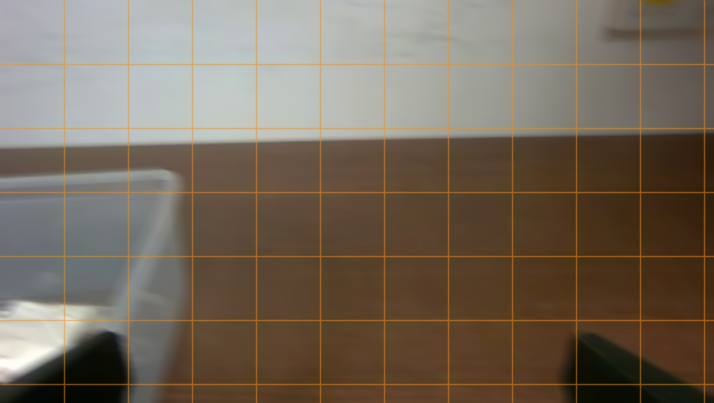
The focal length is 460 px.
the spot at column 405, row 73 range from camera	594 millimetres
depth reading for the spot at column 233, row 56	574 millimetres
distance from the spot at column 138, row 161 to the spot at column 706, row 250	620 millimetres
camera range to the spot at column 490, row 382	297 millimetres
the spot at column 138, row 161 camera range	578 millimetres
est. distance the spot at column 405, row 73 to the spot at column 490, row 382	410 millimetres
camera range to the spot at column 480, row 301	359 millimetres
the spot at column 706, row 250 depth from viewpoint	417 millimetres
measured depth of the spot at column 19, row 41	552 millimetres
